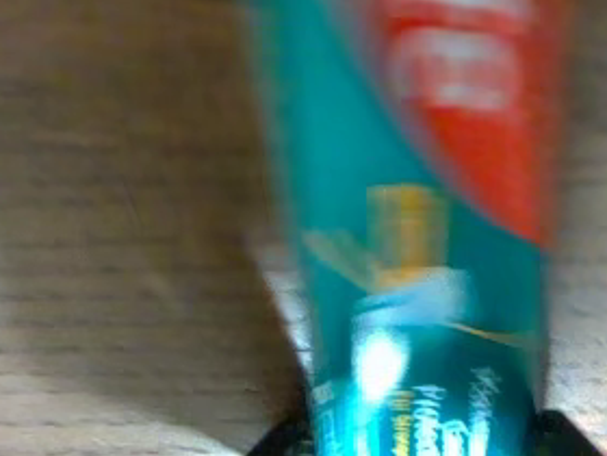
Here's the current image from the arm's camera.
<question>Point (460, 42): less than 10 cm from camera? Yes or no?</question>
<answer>Yes.</answer>
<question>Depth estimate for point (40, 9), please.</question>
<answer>Roughly 7.1 cm.</answer>
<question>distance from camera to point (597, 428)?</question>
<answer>Roughly 9.7 cm.</answer>
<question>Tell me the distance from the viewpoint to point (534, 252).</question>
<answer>Roughly 7.8 cm.</answer>
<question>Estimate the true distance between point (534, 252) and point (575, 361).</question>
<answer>Roughly 2.2 cm.</answer>
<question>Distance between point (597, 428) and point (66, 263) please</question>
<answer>Roughly 7.4 cm.</answer>
